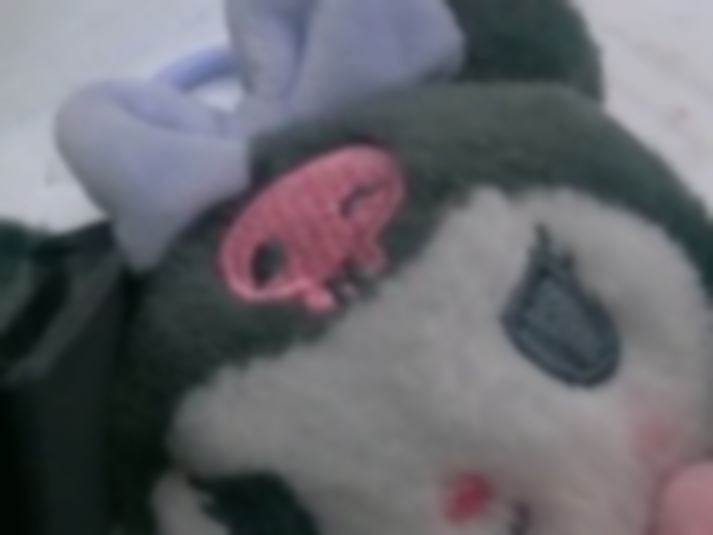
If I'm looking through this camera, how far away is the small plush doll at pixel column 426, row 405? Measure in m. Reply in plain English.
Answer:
It's roughly 0.07 m from the lens.
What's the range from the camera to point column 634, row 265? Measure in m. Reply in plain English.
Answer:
0.07 m or so.
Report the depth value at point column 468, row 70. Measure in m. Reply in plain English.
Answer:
The camera is 0.11 m from point column 468, row 70.
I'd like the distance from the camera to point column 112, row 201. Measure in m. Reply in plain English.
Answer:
Around 0.08 m.
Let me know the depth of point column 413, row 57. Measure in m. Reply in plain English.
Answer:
I'd estimate 0.10 m.
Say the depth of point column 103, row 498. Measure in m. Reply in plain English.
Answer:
0.08 m or so.
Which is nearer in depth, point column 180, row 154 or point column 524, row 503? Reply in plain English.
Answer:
That's point column 524, row 503.
